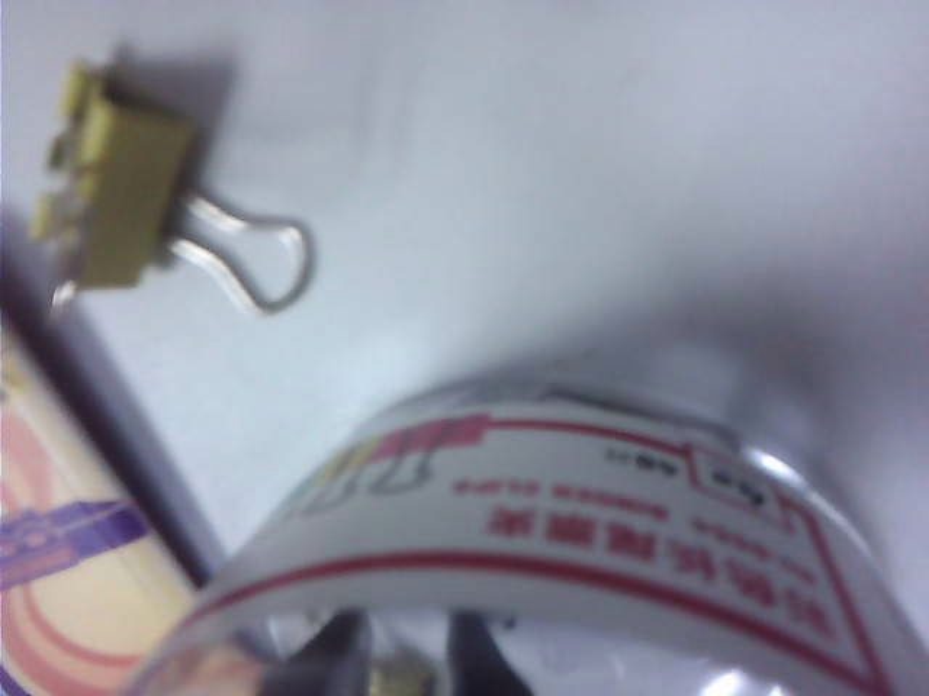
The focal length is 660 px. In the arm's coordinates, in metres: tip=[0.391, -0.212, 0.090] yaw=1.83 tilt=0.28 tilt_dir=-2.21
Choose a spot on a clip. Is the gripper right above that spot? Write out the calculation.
Clip: at (121, 152)
Where the gripper would land: (421, 591)
Offset right in the image ≈ -0.035 m
Offset up in the image ≈ 0.063 m
Image right, in the arm's axes = (cos(yaw), sin(yaw)) = (cos(1.83), sin(1.83)) = (-0.256, 0.967)
Image up, in the arm's axes = (-sin(yaw), cos(yaw)) = (-0.967, -0.256)
Move = offset right * image right + offset up * image up = -0.035 * (-0.256, 0.967) + 0.063 * (-0.967, -0.256) = (-0.052, -0.050) m
Goal = tip + move = (0.391, -0.212) + (-0.052, -0.050) = (0.339, -0.262) m
Distance to move = sqrt((-0.052)^2 + (-0.050)^2) = 0.072 m
Lined up (within 0.02 m)? 0.072 >= 0.02, so no
